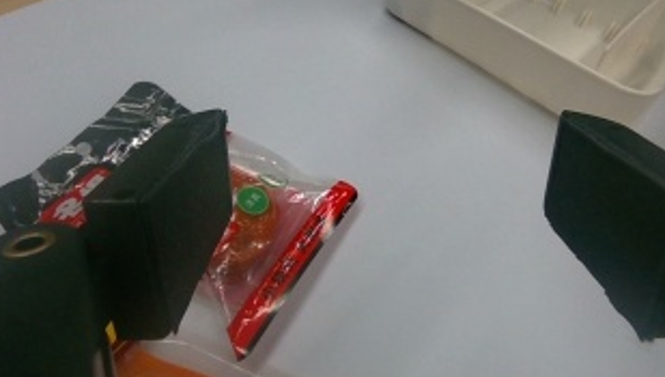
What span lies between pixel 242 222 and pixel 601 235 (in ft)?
0.591

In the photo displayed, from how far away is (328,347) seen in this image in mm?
224

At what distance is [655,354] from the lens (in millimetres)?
228

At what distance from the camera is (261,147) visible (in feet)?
0.960

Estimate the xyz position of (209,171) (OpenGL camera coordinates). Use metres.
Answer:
(-0.024, 0.003, -0.093)

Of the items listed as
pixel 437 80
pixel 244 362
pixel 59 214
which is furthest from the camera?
pixel 437 80

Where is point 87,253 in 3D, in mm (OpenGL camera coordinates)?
(-36, -9, -72)

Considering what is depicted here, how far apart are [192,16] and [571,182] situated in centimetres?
34.7

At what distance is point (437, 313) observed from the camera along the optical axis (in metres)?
0.236

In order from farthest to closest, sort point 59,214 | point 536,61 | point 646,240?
point 536,61 → point 59,214 → point 646,240

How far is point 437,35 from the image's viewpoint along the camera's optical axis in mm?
353

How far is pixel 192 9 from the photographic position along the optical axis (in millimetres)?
375

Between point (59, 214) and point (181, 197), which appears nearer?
point (181, 197)

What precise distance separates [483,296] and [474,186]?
7.2 centimetres

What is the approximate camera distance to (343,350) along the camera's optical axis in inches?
8.81

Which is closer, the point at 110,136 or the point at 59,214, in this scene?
the point at 59,214

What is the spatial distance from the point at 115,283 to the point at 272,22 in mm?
330

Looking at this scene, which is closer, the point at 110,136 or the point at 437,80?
the point at 110,136

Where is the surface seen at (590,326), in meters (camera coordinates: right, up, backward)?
(0.133, -0.071, -0.236)

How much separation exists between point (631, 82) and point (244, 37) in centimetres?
30.4

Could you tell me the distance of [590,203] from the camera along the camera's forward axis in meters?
0.087

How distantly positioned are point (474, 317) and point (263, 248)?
11.1 cm

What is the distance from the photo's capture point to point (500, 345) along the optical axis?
0.747 ft
